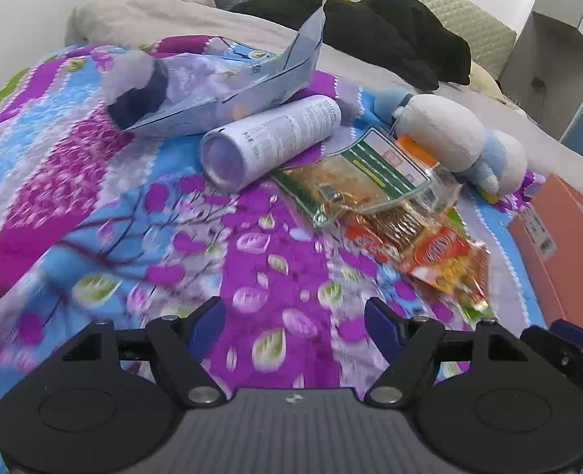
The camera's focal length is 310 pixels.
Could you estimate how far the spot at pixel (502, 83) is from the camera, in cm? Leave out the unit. 153.7
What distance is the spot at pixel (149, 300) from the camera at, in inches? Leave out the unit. 6.5
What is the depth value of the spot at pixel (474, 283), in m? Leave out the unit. 0.259
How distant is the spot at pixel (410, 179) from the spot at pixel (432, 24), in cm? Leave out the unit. 70.4
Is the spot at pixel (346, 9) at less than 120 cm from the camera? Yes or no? yes
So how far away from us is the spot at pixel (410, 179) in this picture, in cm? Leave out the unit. 30.0
